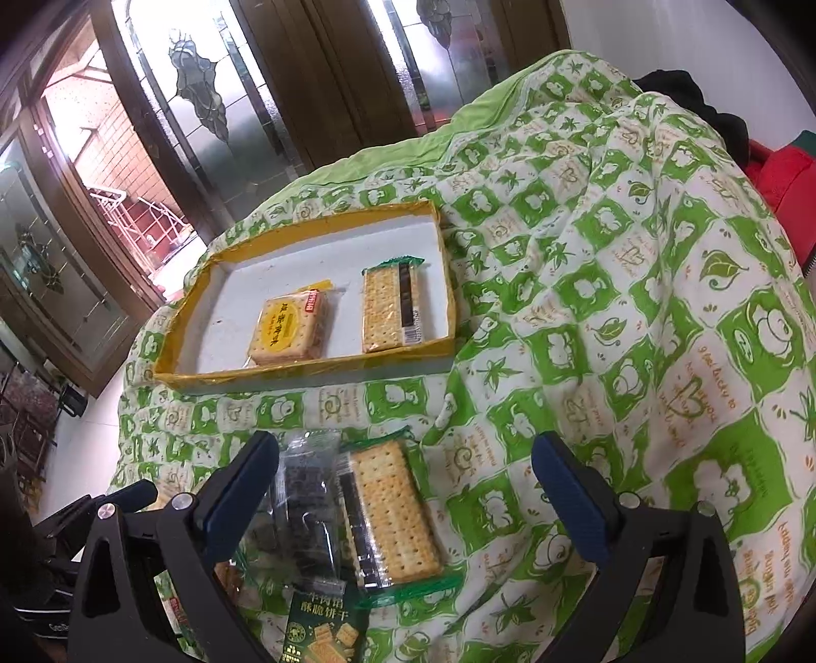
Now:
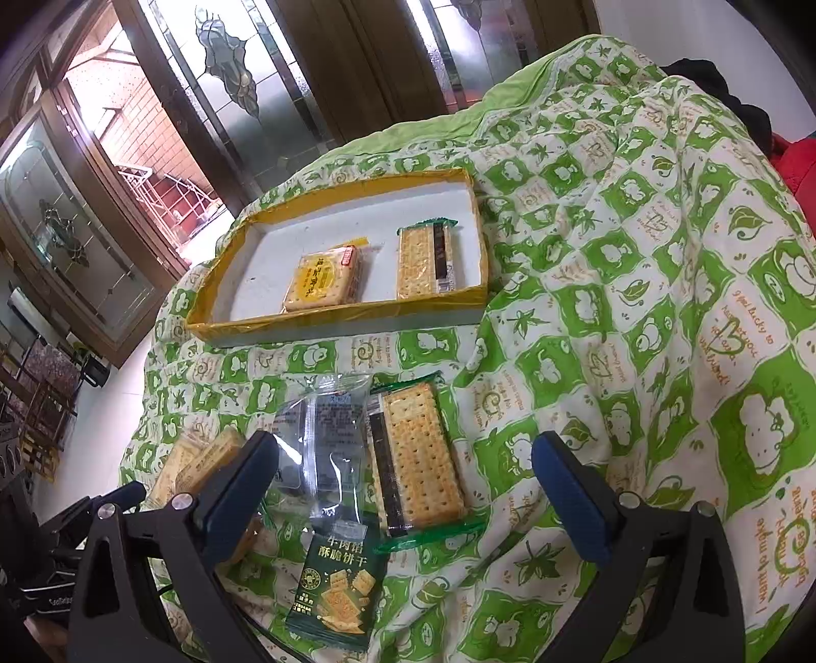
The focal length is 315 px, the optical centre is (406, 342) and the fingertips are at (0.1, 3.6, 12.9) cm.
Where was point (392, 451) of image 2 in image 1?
[364, 512]
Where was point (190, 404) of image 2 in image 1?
[164, 454]
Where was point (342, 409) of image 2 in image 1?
[311, 472]
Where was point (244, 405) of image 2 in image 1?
[216, 458]
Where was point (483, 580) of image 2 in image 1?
[462, 632]
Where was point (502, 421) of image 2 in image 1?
[474, 477]
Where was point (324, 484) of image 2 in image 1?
[299, 545]
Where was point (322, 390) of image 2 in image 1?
[290, 451]
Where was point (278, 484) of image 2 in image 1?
[255, 544]
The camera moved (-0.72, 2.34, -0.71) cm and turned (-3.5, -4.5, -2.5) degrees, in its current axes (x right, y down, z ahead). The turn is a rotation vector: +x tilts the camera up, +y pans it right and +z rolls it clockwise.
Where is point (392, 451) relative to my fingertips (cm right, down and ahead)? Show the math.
Match in image 1: (364, 512)
Lens distortion: too large to triangulate
Depth by eye: about 17.5 cm
Right of the camera: about -0.8 cm
Down from the camera: about 6.4 cm
Offset = (right, down, depth) - fingertips = (-0.8, 6.4, 17.5) - (0.1, 3.6, 12.9) = (-0.9, 2.8, 4.6) cm
Is that point where the fingertips would close? no
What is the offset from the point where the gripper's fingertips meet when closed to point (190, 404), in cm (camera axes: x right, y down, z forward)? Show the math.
Match in image 1: (164, 454)
Lens distortion: too large to triangulate
Depth by eye: about 26.8 cm
Right of the camera: about -22.6 cm
Down from the camera: about 6.5 cm
Offset = (right, down, depth) - fingertips = (-22.6, 6.5, 26.8) - (0.1, 3.6, 12.9) = (-22.7, 2.9, 13.9) cm
Is that point where the fingertips would close? no
